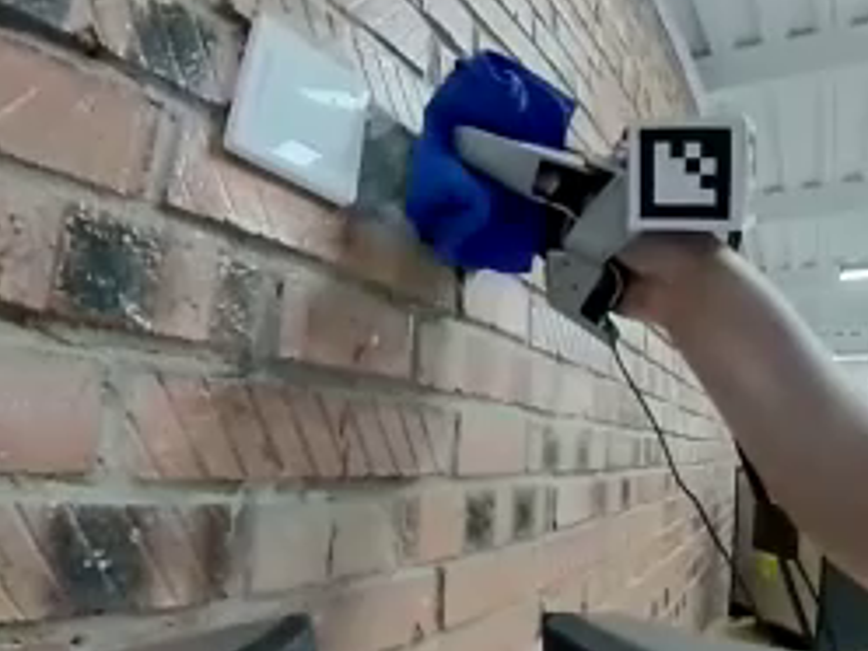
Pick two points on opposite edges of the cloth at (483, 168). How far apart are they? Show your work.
Actual size ≈ 14.9 cm
Edges: (460, 267), (510, 60)
Apparent size = √((510 − 460)² + (267 − 60)²) = 213 px
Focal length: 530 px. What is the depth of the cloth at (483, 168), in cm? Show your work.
Depth = focal length × actual size / apparent size = 530 × 14.9 / 213 = 37.1 cm
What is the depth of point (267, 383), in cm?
27.3
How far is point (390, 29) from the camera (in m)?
0.36
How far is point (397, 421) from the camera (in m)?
0.35
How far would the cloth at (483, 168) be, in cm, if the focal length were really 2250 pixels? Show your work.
Depth = focal length × actual size / apparent size = 2250 × 14.9 / 213 = 157.4 cm
